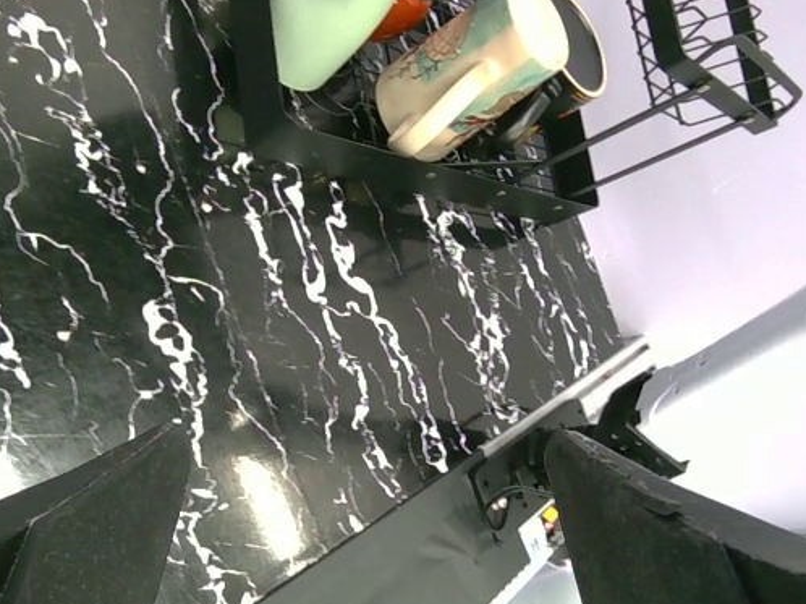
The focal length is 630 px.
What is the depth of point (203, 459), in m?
0.402
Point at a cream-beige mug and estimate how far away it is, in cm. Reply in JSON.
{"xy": [500, 47], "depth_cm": 45.7}
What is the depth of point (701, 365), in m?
0.457
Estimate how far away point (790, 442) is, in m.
0.745
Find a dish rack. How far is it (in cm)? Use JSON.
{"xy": [709, 76], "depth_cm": 43.5}
